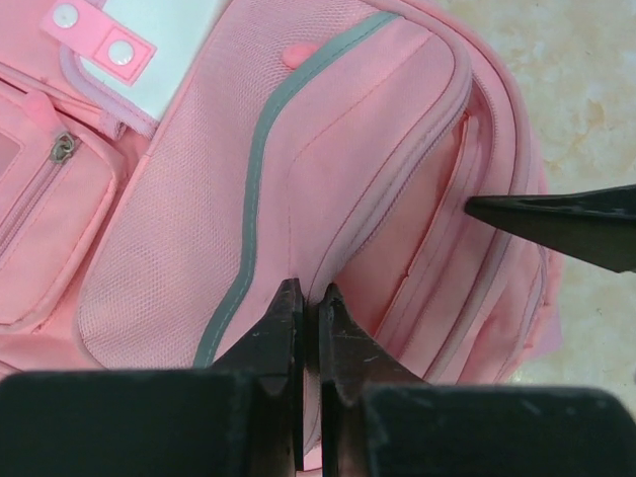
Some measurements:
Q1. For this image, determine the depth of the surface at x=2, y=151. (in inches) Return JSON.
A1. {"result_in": 9.2}

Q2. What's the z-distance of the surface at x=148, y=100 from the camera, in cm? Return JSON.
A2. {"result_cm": 22.7}

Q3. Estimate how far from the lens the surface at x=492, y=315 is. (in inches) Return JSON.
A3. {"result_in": 9.5}

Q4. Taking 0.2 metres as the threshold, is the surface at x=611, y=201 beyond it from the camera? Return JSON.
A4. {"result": false}

